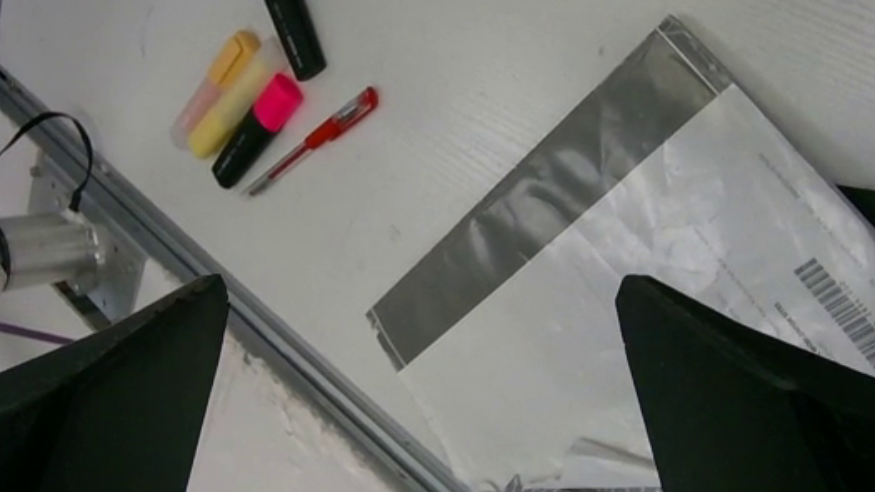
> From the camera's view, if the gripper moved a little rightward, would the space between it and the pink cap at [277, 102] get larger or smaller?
Larger.
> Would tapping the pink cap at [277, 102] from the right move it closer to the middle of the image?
No.
